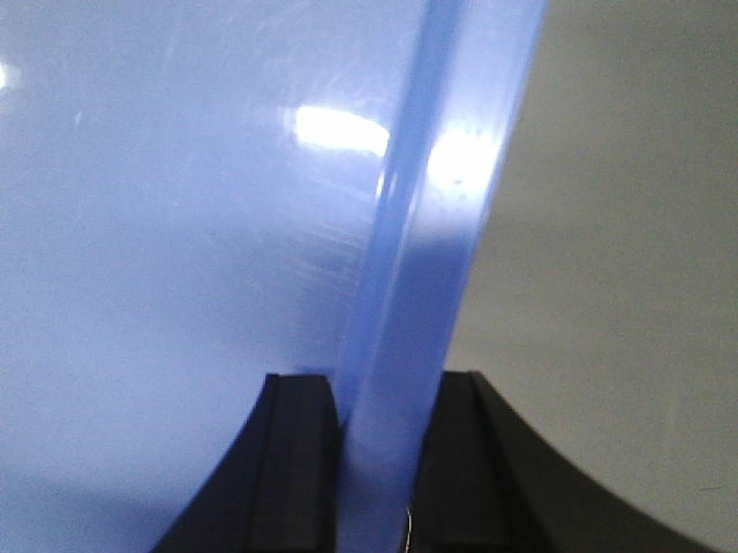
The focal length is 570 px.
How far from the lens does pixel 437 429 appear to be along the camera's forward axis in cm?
9.0

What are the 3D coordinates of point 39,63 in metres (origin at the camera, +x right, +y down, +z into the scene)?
(-0.081, -0.048, 0.142)

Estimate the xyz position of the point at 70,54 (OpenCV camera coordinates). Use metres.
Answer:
(-0.073, -0.050, 0.142)

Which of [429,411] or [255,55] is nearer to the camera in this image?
[429,411]

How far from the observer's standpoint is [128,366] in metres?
0.150

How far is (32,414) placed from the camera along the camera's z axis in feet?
0.502

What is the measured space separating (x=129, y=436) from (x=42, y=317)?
0.039 m

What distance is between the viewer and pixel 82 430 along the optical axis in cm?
15.2

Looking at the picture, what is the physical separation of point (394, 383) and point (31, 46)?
123 millimetres

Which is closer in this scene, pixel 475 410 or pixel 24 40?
pixel 475 410

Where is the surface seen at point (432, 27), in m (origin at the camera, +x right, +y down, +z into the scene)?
(0.015, -0.052, 0.128)

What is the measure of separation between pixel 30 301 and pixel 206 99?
0.071 m

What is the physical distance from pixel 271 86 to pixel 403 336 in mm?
74

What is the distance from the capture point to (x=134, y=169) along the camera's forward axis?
145 mm

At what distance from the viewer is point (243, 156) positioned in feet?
0.467

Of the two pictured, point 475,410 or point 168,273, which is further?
point 168,273

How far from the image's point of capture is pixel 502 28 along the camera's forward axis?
0.091 meters

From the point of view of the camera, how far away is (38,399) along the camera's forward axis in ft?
0.500

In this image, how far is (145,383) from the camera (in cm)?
15.0

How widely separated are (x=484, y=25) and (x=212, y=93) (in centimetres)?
7.5

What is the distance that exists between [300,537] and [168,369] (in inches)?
3.68
